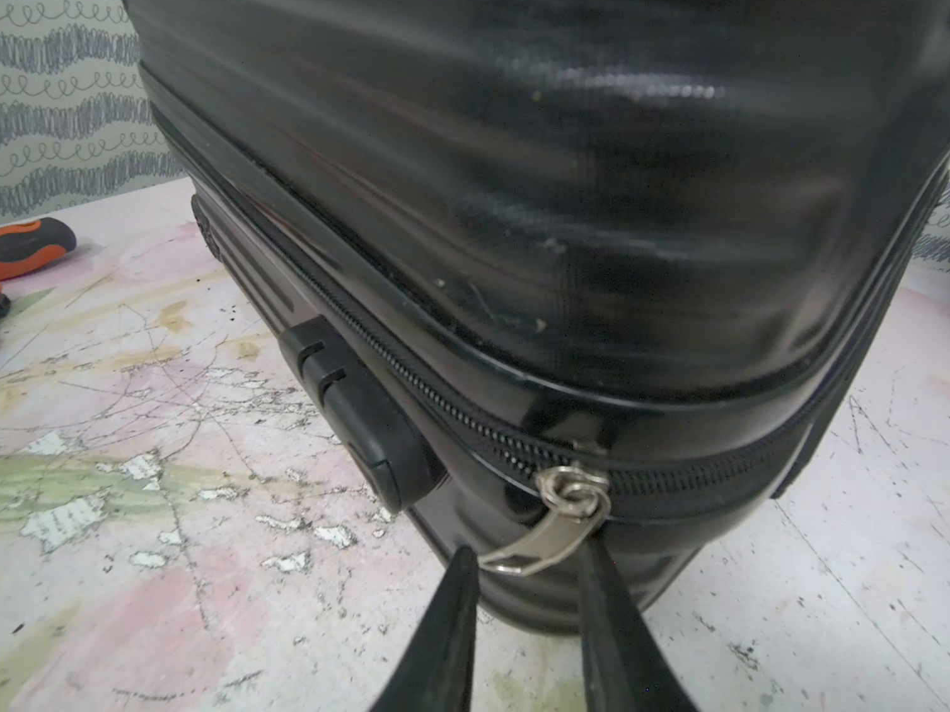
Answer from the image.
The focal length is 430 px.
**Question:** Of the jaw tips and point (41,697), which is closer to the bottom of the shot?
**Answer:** point (41,697)

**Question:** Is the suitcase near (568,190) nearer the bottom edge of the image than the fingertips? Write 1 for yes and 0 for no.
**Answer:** 0

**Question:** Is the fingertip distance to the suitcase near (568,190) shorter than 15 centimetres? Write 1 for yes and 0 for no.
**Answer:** 1

